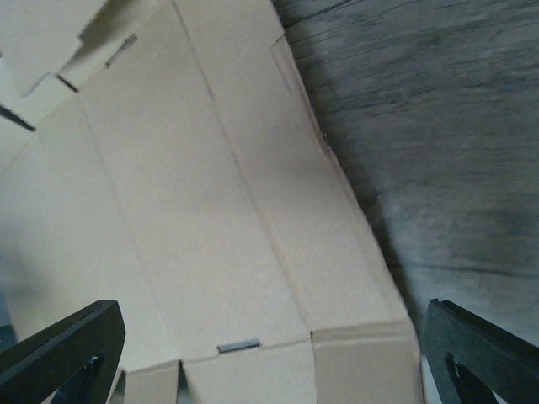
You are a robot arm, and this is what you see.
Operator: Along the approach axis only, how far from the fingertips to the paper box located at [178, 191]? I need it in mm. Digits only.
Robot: 91
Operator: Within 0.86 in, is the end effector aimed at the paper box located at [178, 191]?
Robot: No.
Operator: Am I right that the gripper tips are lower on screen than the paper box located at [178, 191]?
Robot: Yes.
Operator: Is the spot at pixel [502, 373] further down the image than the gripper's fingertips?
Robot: Yes.
